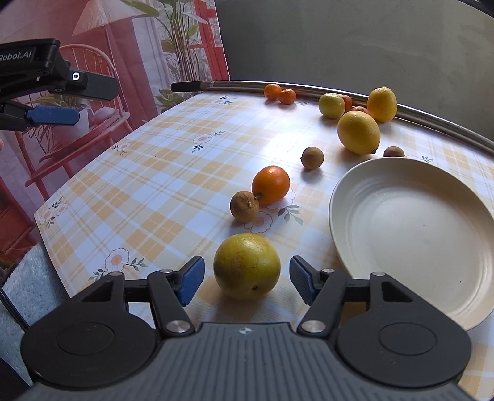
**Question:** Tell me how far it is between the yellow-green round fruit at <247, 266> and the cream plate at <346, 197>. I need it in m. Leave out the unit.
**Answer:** 0.128

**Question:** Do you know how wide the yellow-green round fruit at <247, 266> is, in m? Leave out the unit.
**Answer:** 0.039

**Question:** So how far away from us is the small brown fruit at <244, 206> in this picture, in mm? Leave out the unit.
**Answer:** 204

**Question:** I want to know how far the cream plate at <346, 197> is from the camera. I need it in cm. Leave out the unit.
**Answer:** 20.0

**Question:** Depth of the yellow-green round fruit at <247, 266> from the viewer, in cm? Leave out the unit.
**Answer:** 12.0

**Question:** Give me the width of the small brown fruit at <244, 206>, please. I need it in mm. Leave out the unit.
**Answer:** 26

